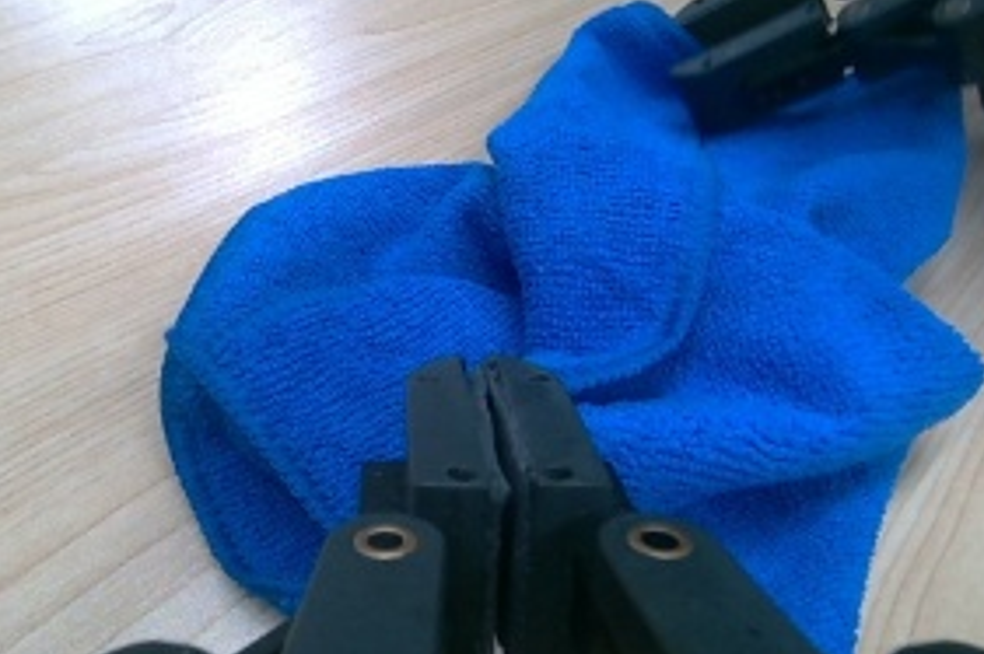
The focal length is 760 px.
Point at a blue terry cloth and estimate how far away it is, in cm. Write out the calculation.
Position in the image: (649, 257)
Endpoints: (200, 282), (971, 350)
Span in pixels = sqrt((971 - 200)^2 + (350 - 282)^2) = 774 px
Physical span ≈ 14.1 cm
Depth = focal length * physical span / span in pixels = 760 * 14.1 / 774 = 13.8 cm
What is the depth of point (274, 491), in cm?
13.1
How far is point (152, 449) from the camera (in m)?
0.156
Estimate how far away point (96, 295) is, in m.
0.179
